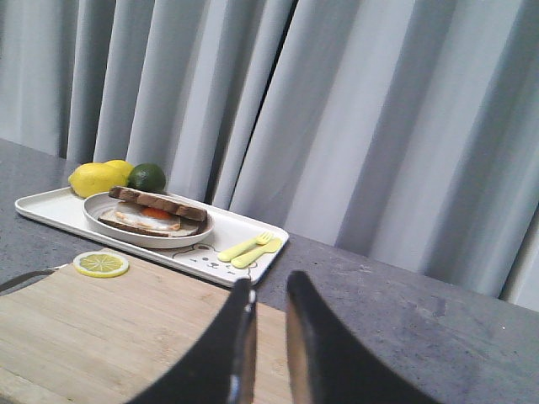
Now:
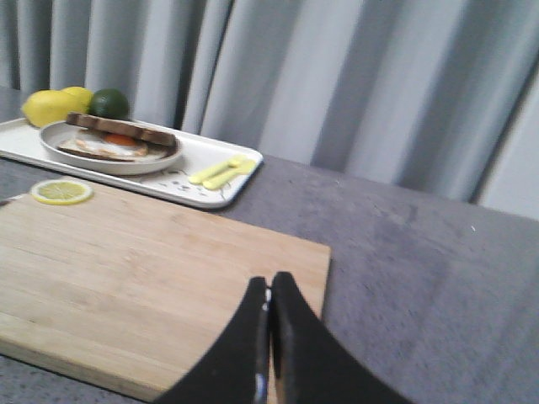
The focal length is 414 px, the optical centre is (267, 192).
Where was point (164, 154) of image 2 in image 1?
[196, 229]
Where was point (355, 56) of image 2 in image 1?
[383, 148]
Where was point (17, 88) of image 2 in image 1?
[63, 157]
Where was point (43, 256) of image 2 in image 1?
[81, 330]
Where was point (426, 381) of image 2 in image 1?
out of view
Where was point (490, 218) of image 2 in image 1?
[520, 317]
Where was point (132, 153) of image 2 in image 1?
[167, 227]
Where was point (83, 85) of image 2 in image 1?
[125, 157]
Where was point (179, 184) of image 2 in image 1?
[209, 261]
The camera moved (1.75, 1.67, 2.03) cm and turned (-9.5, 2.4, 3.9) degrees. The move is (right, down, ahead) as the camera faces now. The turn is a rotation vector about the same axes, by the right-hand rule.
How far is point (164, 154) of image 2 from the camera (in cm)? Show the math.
Match in image 1: (196, 229)
Lens distortion: small
Without the rotation = (196, 229) rotated by (9.5, -2.4, -3.9) degrees = (179, 166)
Disparity in x = 179 − 164 = 15 px
Pixels from centre = 179 − 267 = -88 px
Depth = (focal length × move right − pixels from centre × move ahead) ÷ disparity = (414 × 1.75 − (-88) × 2.03) ÷ 15 = (724.5 − (-178.64)) ÷ 15 = 903.14 ÷ 15 = 60.2 cm
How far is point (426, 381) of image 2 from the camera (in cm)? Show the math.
Match in image 1: out of view, so can't triangulate
Depth by eye ≈ 32.5 cm
